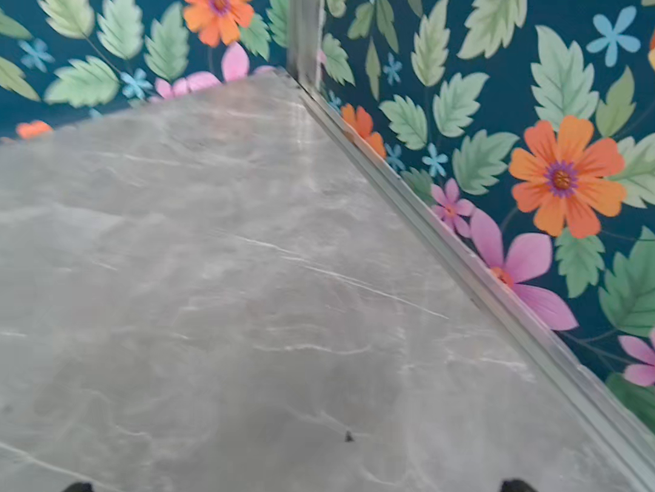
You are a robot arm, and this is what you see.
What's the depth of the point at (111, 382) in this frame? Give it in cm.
roughly 26.5 cm
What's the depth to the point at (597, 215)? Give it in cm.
roughly 31.4 cm
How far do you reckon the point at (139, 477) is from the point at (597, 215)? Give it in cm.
roughly 34.8 cm
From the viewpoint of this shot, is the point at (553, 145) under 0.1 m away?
no
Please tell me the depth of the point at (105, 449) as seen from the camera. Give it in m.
roughly 0.238 m
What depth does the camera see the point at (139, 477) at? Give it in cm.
roughly 23.1 cm
